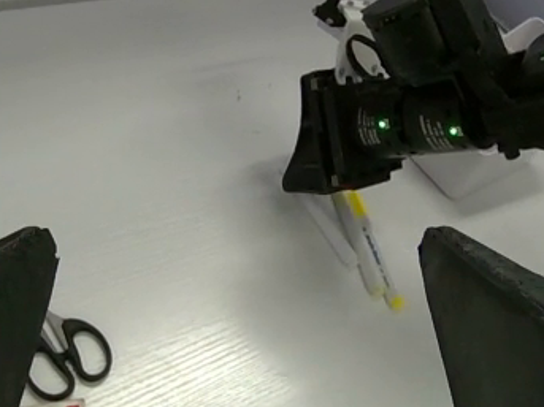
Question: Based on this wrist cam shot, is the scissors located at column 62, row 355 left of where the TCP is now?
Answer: yes

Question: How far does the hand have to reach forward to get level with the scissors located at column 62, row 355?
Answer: The axial distance from the jaws to the scissors located at column 62, row 355 is 8.8 cm.

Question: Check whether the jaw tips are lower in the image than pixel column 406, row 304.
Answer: No.

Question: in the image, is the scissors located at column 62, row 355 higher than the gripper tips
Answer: No.

